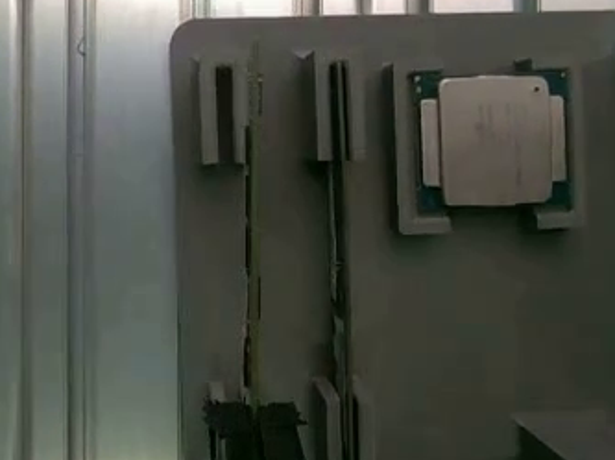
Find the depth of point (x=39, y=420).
25.0cm

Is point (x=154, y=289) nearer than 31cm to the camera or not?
yep

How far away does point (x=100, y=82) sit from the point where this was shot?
24.2cm

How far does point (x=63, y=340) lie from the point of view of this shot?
24.8cm

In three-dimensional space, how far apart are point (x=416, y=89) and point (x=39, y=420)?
17.1cm

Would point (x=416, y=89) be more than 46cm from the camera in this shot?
nope

